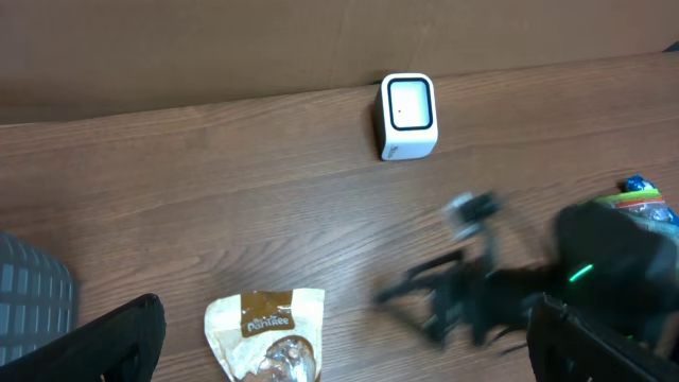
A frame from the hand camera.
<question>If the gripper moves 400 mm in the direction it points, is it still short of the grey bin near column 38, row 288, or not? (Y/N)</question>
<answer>N.</answer>
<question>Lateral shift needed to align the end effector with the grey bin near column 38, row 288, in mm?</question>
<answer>320 mm left.</answer>
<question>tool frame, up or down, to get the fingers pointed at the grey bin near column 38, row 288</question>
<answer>Down.</answer>
